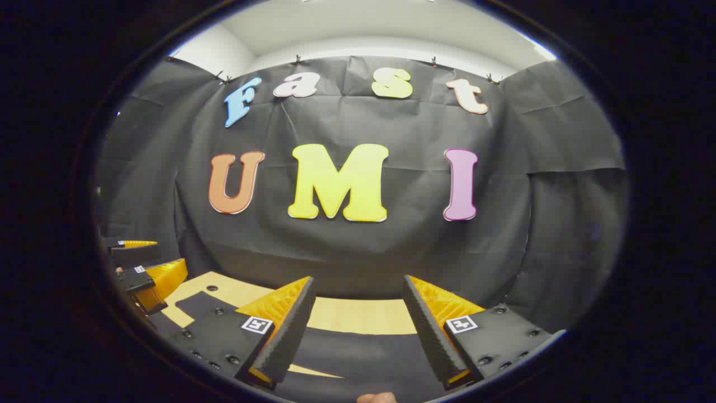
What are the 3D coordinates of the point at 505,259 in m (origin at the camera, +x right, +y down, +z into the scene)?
(0.698, 0.287, 0.610)

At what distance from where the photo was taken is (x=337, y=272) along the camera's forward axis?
0.626m

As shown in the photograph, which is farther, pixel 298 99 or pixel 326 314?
pixel 298 99

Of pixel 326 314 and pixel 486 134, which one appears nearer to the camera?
pixel 326 314

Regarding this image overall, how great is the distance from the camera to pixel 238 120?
60.6 cm

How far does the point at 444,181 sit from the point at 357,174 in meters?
0.327

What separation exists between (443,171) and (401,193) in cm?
19.4

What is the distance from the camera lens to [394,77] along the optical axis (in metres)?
0.673

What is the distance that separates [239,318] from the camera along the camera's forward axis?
5.7 cm

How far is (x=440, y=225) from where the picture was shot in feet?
2.019

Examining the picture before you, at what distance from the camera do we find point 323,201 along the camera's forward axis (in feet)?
2.022

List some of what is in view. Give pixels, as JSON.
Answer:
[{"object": "jeans", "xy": [358, 352]}]

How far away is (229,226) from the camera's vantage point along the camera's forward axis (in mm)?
602

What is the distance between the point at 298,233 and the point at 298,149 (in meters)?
0.356

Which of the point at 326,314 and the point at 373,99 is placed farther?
the point at 373,99

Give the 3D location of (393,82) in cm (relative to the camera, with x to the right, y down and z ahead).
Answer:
(16.8, -68.8, 67.1)

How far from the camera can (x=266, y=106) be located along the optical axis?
61.5 centimetres

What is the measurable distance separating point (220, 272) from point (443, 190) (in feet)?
3.581
